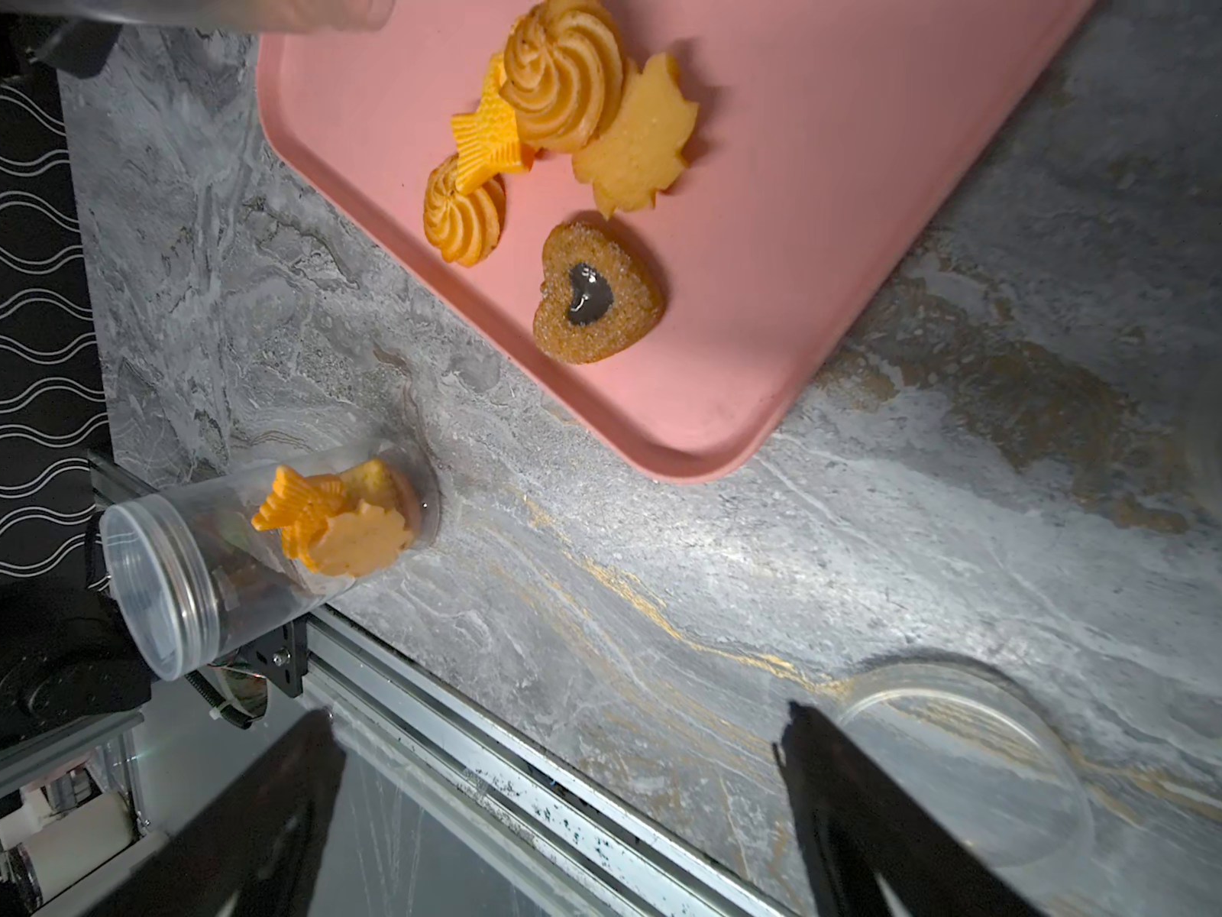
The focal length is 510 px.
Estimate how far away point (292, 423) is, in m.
0.333
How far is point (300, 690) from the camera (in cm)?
37.4
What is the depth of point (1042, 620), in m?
0.143
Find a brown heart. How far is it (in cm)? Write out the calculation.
Location: (601, 294)
Endpoints: (540, 288), (665, 305)
Size in pixels = √((665 − 540)² + (305 − 288)²) = 126 px
Real size ≈ 4.8 cm
Distance = focal length × real size / size in pixels = 510 × 4.8 / 126 = 19.4 cm
